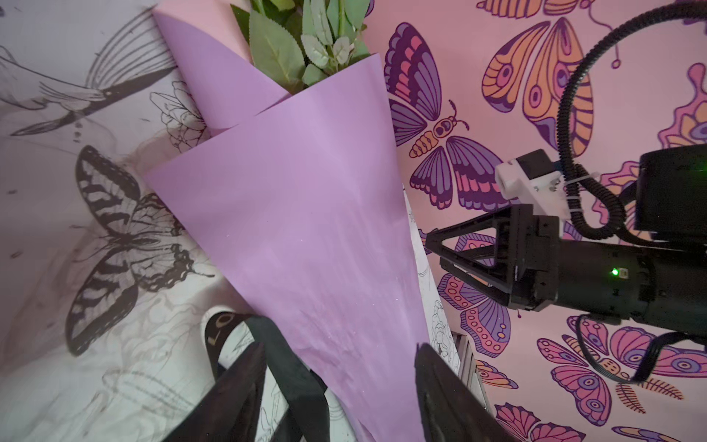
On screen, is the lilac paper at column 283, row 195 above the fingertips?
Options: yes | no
yes
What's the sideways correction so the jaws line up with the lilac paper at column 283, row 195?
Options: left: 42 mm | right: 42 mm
left: 42 mm
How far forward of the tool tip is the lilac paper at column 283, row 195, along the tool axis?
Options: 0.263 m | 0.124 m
0.124 m
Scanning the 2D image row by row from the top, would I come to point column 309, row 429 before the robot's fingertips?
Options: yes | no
no
